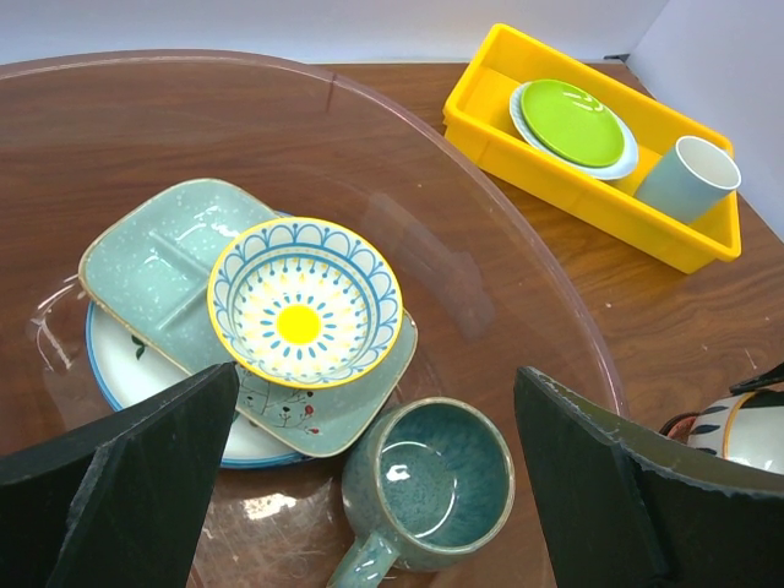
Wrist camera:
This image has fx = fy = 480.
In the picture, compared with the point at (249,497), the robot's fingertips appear higher.
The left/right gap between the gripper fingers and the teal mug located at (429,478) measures 3 centimetres to the right.
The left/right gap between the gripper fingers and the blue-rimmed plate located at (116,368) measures 17 centimetres to the left.
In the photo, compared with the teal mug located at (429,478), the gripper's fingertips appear higher.
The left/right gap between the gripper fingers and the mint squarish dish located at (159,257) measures 16 centimetres to the left.
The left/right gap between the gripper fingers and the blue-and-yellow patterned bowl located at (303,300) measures 6 centimetres to the left.
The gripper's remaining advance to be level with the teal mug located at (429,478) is 5 centimetres.
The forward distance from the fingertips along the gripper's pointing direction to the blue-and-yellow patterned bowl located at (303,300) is 15 centimetres.
